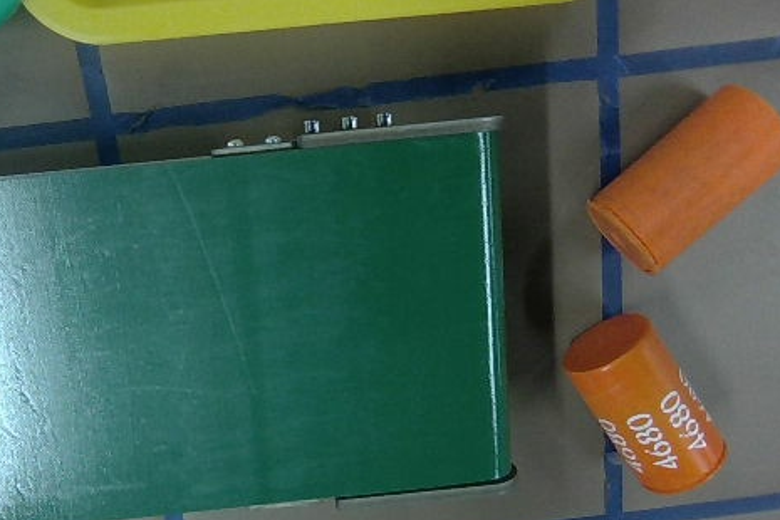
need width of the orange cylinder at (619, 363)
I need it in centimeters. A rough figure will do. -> 4 cm
